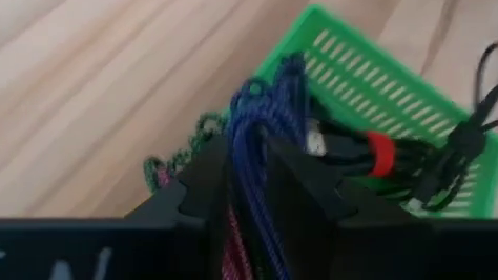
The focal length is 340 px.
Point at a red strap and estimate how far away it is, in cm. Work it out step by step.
Location: (380, 143)
Endpoints: (379, 133), (383, 176)
Size in the image = √((383 − 379)² + (176 − 133)²) = 43 px
True size ≈ 2.6 cm
Distance from the camera = focal length × true size ÷ size in the image = 340 × 2.6 ÷ 43 = 20.6 cm
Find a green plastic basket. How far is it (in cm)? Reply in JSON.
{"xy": [378, 97], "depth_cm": 23.7}
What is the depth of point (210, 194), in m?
0.067
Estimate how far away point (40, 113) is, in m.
0.206
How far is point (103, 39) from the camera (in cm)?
23.7
